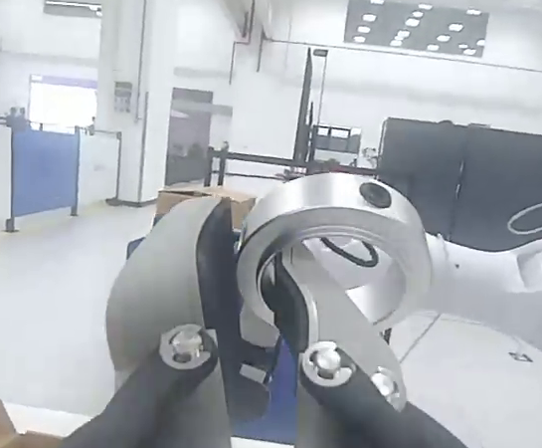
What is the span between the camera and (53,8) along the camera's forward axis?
6.555m

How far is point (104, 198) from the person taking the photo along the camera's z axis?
629.6 centimetres

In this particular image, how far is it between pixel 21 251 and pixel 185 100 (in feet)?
12.925

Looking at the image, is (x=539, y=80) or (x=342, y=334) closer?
(x=342, y=334)

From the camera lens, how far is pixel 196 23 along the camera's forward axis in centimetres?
728.7

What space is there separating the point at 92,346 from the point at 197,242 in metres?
2.595

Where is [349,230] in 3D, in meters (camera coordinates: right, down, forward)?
(0.020, 0.002, 0.120)

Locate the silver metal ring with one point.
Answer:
(331, 263)

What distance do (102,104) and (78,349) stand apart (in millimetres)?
4403

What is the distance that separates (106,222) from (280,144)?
296.5 centimetres

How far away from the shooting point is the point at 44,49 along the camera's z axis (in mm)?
6567

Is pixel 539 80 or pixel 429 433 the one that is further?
pixel 539 80

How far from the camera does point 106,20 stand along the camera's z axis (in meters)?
5.612

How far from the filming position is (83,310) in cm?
293.4

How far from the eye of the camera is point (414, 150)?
4341mm

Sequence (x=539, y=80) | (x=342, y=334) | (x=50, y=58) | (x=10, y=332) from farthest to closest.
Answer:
(x=539, y=80) > (x=50, y=58) > (x=10, y=332) > (x=342, y=334)

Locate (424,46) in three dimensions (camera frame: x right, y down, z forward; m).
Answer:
(2.398, -2.778, 7.560)

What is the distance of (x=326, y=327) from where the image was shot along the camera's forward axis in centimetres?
10.2
